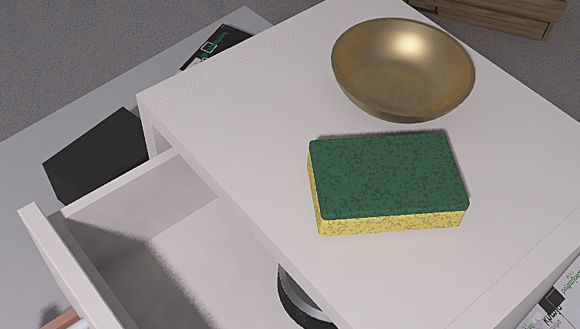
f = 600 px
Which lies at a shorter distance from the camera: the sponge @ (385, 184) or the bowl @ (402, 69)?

the sponge

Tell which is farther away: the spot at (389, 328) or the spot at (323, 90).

the spot at (323, 90)

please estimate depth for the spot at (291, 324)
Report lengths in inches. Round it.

17 inches

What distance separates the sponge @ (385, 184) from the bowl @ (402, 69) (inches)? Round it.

5 inches

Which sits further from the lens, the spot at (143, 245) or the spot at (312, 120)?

the spot at (143, 245)

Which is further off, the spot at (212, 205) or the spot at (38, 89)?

the spot at (38, 89)

